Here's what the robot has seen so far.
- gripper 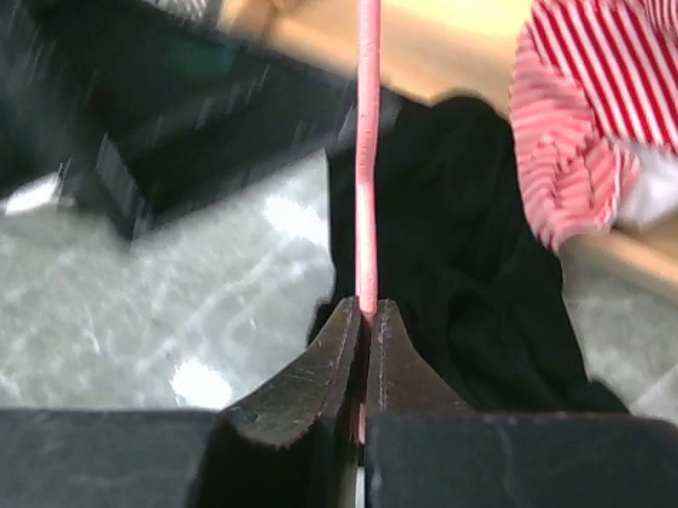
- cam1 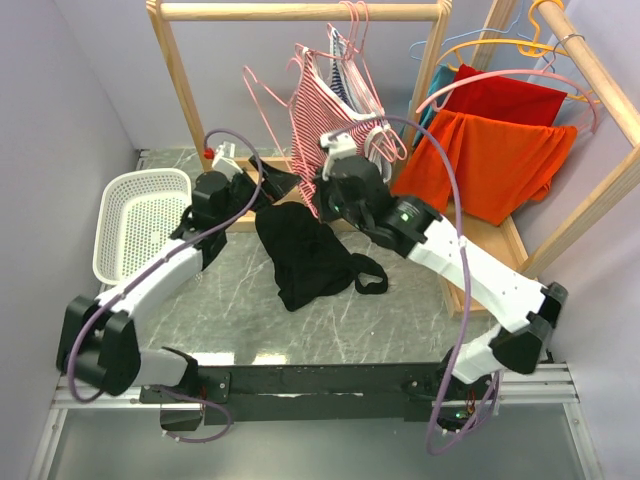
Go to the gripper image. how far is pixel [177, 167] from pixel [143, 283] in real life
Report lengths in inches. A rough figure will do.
15 inches

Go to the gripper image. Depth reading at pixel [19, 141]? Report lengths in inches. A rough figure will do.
7 inches

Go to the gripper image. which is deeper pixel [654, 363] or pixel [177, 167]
Pixel [654, 363]

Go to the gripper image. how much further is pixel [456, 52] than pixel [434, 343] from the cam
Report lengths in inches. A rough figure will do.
3 inches

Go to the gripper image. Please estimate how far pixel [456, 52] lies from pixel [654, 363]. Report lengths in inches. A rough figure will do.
12 inches

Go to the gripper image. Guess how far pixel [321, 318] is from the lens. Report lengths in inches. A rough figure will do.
18 inches

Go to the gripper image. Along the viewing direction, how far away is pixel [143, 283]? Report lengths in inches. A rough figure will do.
20 inches

